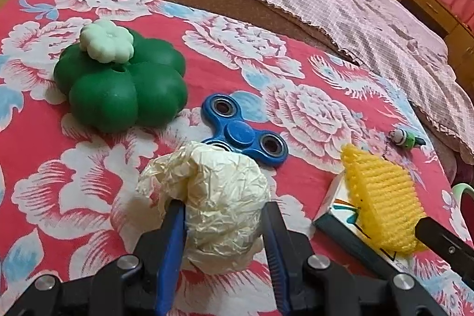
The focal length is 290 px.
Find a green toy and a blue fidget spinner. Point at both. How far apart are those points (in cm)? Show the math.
Green toy: at (142, 91), depth ≈ 16.7 cm
Blue fidget spinner: at (221, 110), depth ≈ 21.0 cm
Offset across the image ≈ 4.9 cm
Depth offset = 21.0 − 16.7 = 4.3 cm
Total distance = √(offset across the image² + depth offset²) = √(4.9² + 4.3²) = 6.5 cm
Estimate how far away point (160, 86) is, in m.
0.175
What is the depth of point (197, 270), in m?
0.138
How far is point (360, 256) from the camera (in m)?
0.171
